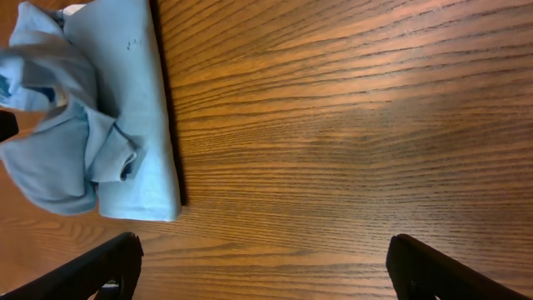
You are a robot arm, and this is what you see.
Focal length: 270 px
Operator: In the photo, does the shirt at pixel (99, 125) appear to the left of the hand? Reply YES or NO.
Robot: YES.
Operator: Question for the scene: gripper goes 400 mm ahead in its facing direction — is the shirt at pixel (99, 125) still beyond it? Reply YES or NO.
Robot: NO.
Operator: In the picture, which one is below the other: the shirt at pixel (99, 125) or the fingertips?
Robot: The fingertips.
